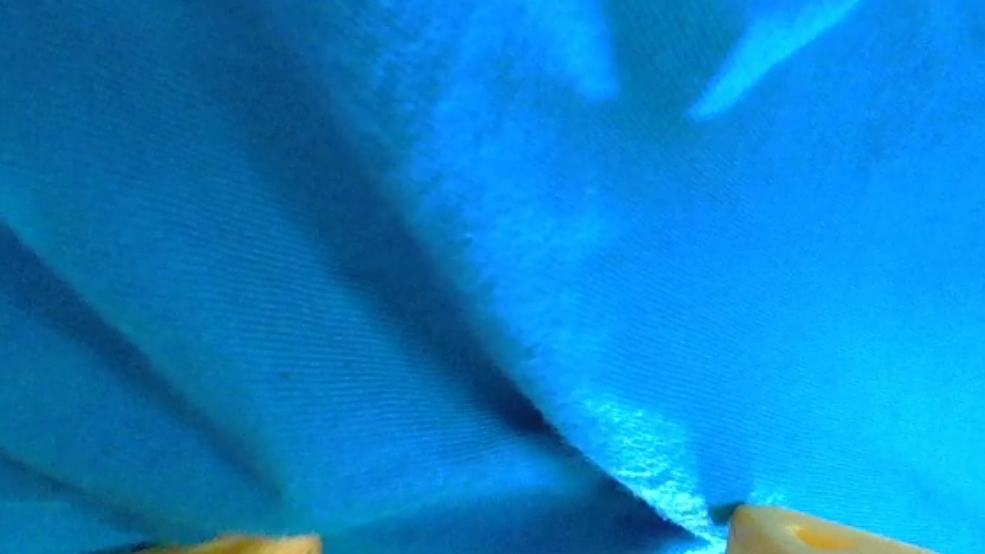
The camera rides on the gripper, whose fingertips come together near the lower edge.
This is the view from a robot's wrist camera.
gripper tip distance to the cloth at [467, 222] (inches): 1.9
